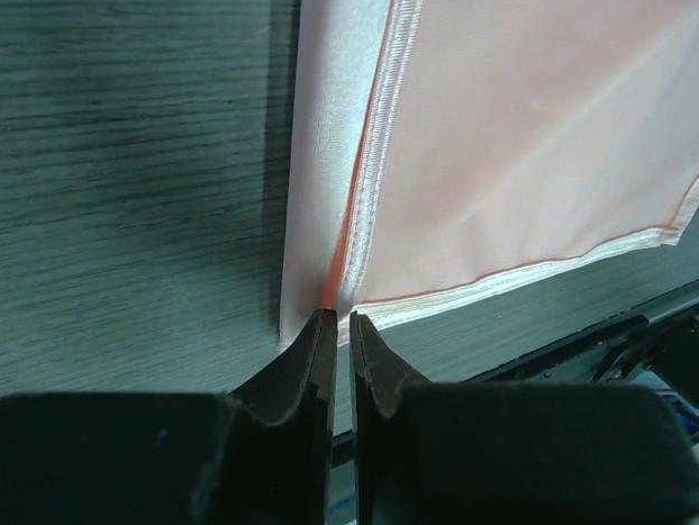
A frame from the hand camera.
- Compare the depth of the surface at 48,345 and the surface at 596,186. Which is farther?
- The surface at 596,186.
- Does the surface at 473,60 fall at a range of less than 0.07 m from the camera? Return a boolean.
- False
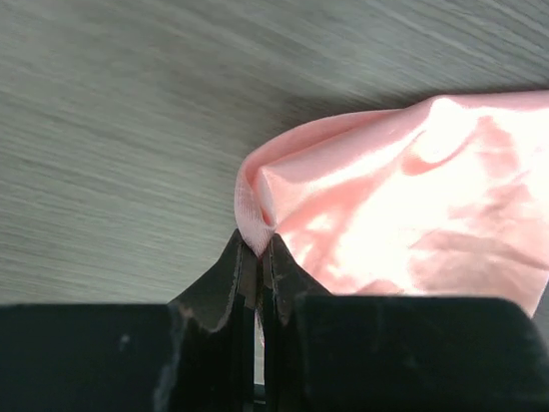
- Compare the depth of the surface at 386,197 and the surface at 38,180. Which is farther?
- The surface at 386,197.
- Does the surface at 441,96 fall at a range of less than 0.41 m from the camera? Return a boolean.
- True
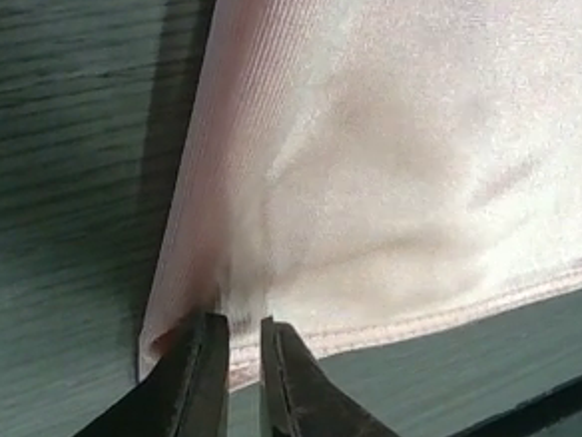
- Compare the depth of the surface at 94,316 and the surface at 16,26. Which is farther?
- The surface at 94,316.
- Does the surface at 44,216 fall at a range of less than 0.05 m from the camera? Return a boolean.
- False
